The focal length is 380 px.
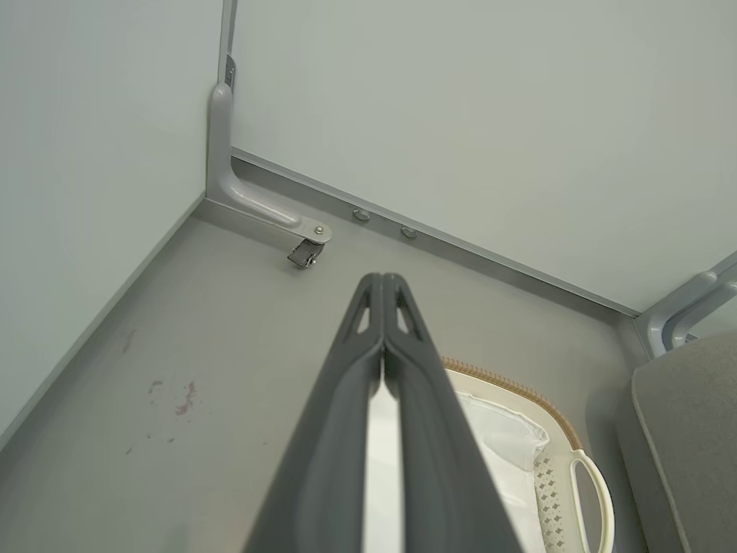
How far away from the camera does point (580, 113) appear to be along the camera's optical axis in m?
0.537

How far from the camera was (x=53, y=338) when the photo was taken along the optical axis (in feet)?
1.115

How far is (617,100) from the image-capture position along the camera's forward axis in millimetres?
516

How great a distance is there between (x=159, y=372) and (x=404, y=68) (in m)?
0.532

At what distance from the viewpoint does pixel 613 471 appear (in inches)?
24.22

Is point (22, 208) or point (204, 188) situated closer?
point (22, 208)

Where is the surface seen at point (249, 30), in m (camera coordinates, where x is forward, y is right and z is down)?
(0.521, -0.170, -0.354)

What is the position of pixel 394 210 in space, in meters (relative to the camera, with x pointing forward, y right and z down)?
(0.716, 0.051, -0.127)

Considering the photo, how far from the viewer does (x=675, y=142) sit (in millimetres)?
543

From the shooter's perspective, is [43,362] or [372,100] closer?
[43,362]

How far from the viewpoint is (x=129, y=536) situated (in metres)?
0.371

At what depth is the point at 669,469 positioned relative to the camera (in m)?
0.496

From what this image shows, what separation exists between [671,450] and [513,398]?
24.9 cm

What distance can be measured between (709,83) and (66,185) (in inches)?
29.75

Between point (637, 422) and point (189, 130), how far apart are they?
0.756 metres

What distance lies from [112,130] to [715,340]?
772mm

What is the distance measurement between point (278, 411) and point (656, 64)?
686mm

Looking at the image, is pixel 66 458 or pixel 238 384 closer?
pixel 66 458

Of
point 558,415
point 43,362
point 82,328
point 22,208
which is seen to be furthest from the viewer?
point 558,415

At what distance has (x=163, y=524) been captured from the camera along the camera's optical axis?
1.265 feet

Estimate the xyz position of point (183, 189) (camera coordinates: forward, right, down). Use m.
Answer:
(0.497, -0.247, -0.117)

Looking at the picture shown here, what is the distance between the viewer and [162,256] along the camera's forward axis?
577 millimetres

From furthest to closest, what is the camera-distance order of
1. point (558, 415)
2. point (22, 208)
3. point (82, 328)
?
point (558, 415), point (82, 328), point (22, 208)
